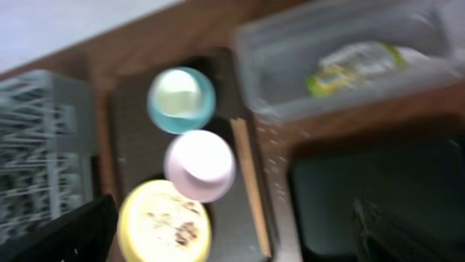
the dark brown serving tray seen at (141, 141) left-right relation to gripper	Left
distance from fingertips to the light blue bowl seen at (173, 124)	352 mm
the dark brown serving tray along-axis distance ahead of gripper	356 mm
